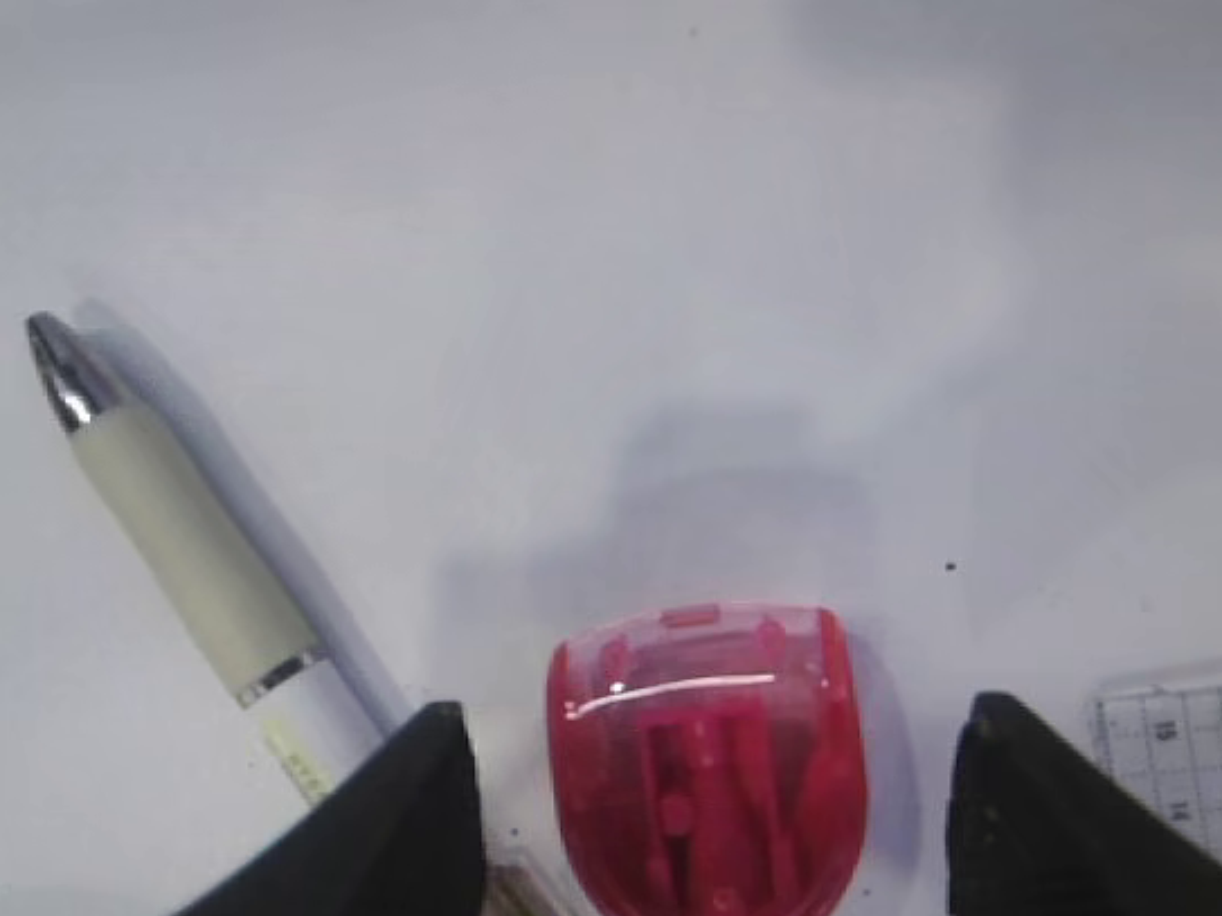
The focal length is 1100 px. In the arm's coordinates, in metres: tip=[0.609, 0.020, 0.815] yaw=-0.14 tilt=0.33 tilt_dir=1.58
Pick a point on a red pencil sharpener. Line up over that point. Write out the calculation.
Red pencil sharpener: pixel (712, 775)
Going straight down, the gripper lands at: (709, 704)
Offset right in the picture ≈ 0.000 m
Offset up in the picture ≈ -0.009 m
Picture right, in the arm's axes = (cos(yaw), sin(yaw)) = (cos(-0.14), sin(-0.14)) = (0.990, -0.140)
Picture up, in the arm's axes = (-sin(yaw), cos(yaw)) = (0.140, 0.990)
Move = offset right · picture right + offset up · picture up = 0.000 · (0.990, -0.140) + (-0.009) · (0.140, 0.990) = (-0.001, -0.009) m
Goal = tip + move = (0.609, 0.020) + (-0.001, -0.009) = (0.608, 0.011) m
Length of the move = √((-0.001)² + (-0.009)²) = 0.009 m
Lined up already (within 0.02 m)? 0.009 < 0.02, so yes
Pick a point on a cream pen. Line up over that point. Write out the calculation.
Cream pen: pixel (194, 541)
Going straight down, the gripper lands at: (709, 704)
Offset right in the picture ≈ -0.064 m
Offset up in the picture ≈ 0.018 m
Picture right, in the arm's axes = (cos(yaw), sin(yaw)) = (cos(-0.14), sin(-0.14)) = (0.990, -0.140)
Picture up, in the arm's axes = (-sin(yaw), cos(yaw)) = (0.140, 0.990)
Move = offset right · picture right + offset up · picture up = -0.064 · (0.990, -0.140) + 0.018 · (0.140, 0.990) = (-0.061, 0.027) m
Goal = tip + move = (0.609, 0.020) + (-0.061, 0.027) = (0.548, 0.047) m
Length of the move = √((-0.061)² + 0.027²) = 0.067 m
Lined up already (within 0.02 m)? 0.067 ≥ 0.02, so no
